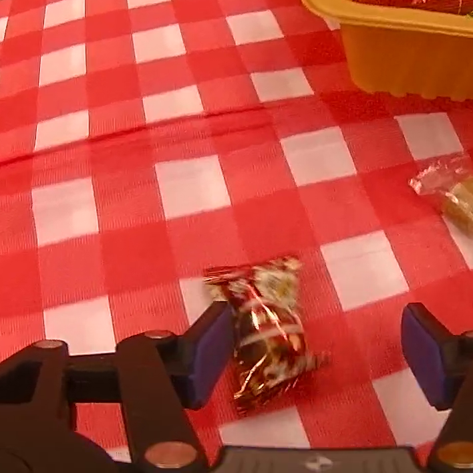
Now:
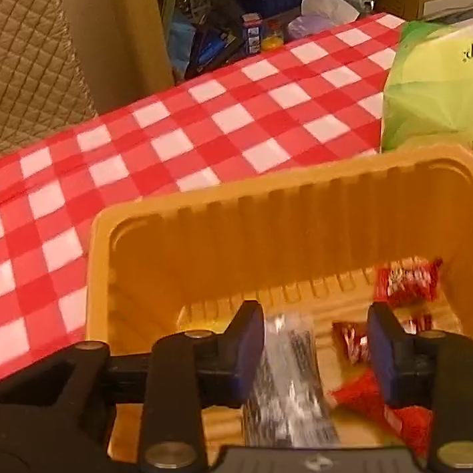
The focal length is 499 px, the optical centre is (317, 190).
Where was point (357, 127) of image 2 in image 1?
out of view
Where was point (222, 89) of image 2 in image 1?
out of view
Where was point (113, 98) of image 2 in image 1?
out of view
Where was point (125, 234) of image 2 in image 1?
out of view
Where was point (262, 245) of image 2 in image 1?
out of view
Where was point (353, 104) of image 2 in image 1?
out of view
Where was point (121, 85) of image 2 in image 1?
out of view
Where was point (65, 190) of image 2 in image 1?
out of view
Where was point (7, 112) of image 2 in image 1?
out of view
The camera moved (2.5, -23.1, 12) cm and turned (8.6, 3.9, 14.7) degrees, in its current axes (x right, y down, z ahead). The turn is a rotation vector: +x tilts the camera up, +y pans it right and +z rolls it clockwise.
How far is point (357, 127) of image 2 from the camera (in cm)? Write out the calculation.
Same point in image 1: out of view, so can't triangulate
Depth ≈ 39.7 cm
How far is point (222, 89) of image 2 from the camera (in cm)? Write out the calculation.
Same point in image 1: out of view, so can't triangulate
Depth ≈ 44.0 cm
